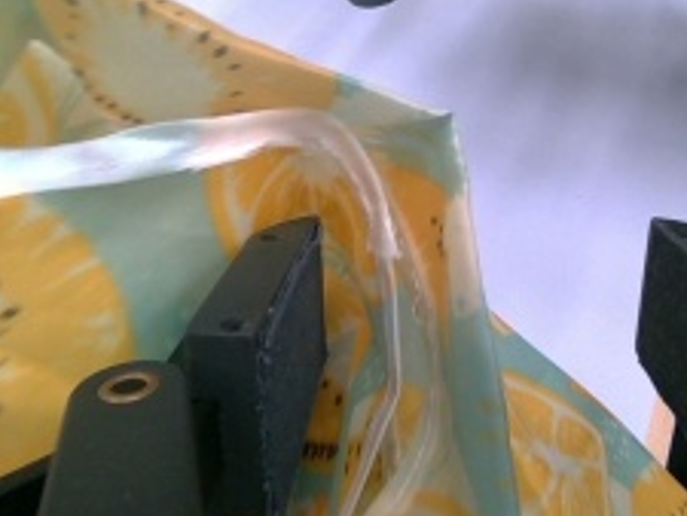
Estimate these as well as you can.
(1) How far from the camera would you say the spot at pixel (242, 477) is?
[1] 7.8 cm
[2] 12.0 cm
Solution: 1
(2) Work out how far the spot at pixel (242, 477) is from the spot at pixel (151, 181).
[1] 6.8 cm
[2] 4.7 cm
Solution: 1
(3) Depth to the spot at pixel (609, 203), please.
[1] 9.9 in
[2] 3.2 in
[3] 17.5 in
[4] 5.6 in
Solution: 1
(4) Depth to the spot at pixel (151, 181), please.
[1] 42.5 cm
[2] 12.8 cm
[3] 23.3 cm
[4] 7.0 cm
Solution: 2
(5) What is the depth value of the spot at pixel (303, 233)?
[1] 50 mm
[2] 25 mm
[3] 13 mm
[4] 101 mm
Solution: 4
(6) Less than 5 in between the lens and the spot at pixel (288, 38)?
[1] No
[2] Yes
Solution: 1
